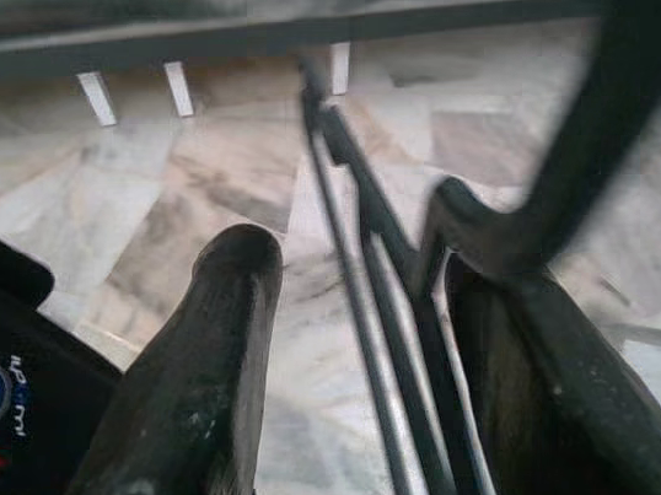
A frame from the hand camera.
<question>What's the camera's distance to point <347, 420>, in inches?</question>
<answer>Its depth is about 31.4 in.</answer>
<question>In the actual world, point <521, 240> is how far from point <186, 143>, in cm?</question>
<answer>Around 115.4 cm.</answer>
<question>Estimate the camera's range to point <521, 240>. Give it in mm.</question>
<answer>Maybe 71 mm.</answer>
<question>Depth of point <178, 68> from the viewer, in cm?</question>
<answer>It's about 110.0 cm away.</answer>
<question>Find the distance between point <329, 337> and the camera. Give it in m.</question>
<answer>About 0.878 m.</answer>
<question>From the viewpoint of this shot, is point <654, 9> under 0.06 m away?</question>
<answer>no</answer>
